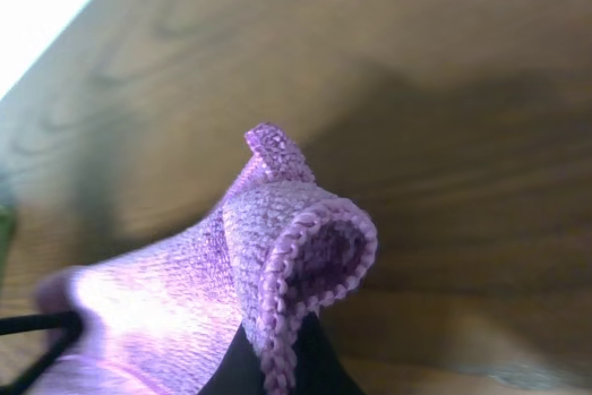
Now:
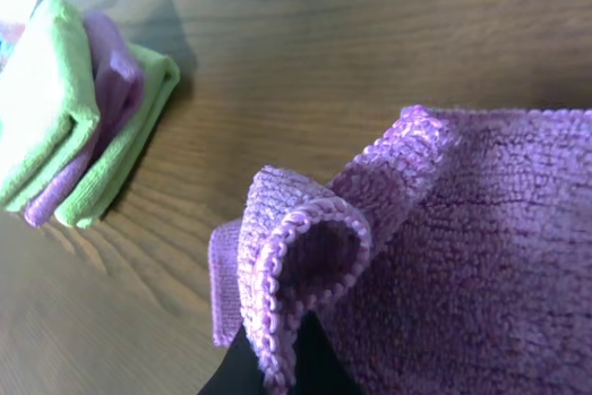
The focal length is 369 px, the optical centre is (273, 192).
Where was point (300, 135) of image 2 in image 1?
[60, 235]
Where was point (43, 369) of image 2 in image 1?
out of view
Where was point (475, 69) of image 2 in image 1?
[108, 178]
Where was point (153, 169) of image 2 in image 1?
[6, 285]
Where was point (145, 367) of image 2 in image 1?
out of view
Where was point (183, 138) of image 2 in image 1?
[17, 257]
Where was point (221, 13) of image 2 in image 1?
[25, 167]
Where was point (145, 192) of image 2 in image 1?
[4, 303]
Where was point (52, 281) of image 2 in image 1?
out of view
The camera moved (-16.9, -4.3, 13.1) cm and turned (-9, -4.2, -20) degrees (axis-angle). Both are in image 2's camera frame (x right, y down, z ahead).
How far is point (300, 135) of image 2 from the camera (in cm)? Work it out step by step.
Match in image 1: (60, 235)
Lens distortion: small
Corrected for the turn = (60, 235) rotated by (9, 4.2, 20) degrees = (101, 109)
Disparity in x = 101 − 300 = -199 px
Pixels from centre = 101 − 273 = -172 px
Depth = (focal length × move right − pixels from centre × move ahead) / disparity = (369 × (-16.9) − (-172) × 13.1) / (-199) = (-6236.1 − (-2253.2)) / (-199) = -3982.9 / (-199) = 20.0 cm
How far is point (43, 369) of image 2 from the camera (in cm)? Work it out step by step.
Match in image 1: out of view, so can't triangulate
Depth ≈ 30.6 cm
